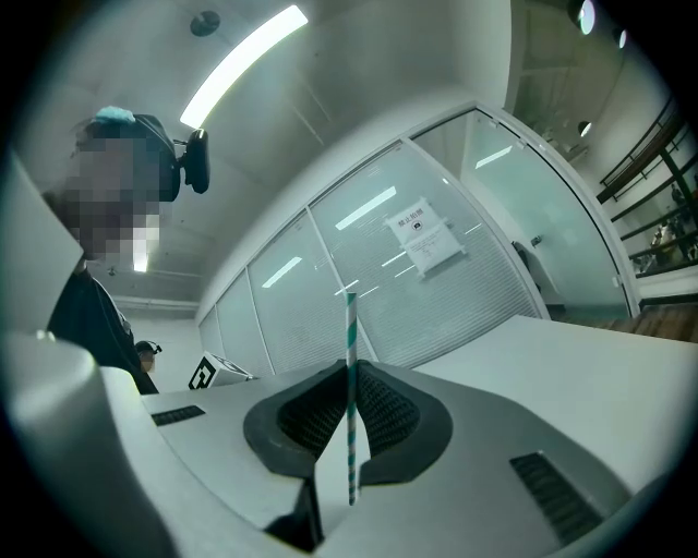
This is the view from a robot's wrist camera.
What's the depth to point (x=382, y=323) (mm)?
approx. 1089 mm
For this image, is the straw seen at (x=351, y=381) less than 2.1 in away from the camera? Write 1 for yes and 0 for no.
0
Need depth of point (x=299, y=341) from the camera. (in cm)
approx. 135.3 cm
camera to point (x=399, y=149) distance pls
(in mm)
approx. 1210 mm
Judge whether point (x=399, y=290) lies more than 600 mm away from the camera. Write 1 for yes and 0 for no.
1
